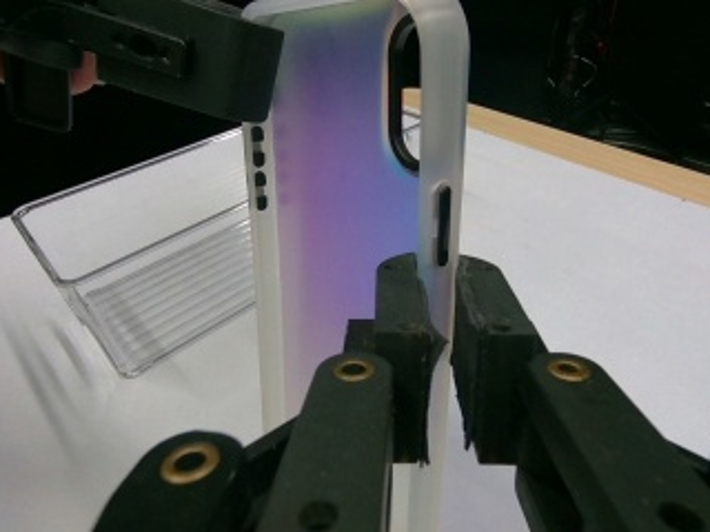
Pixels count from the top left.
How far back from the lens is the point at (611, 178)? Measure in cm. 40.4 centimeters
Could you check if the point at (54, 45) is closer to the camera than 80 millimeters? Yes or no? No
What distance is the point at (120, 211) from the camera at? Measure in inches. 16.7 inches
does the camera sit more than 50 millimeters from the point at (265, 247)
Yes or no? Yes
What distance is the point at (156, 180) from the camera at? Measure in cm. 46.3 centimeters
